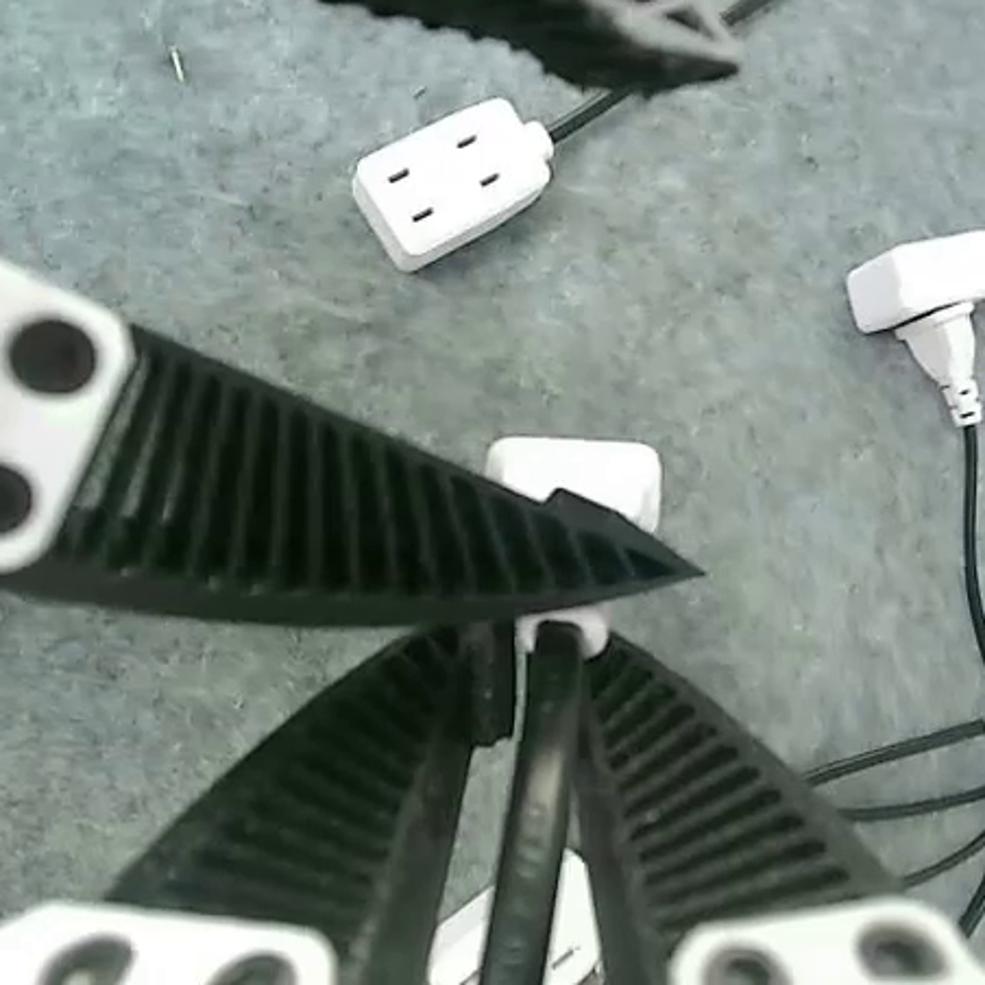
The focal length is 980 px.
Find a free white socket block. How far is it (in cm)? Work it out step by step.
Pixel: (454, 179)
Opposite edges: (371, 223), (545, 132)
Size in the image = √((545 − 371)² + (223 − 132)²) = 196 px
Actual size ≈ 5.7 cm
Depth = focal length × actual size / size in the image = 980 × 5.7 / 196 = 28.5 cm
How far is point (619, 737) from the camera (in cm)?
10.4
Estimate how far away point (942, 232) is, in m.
0.338
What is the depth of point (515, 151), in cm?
27.4
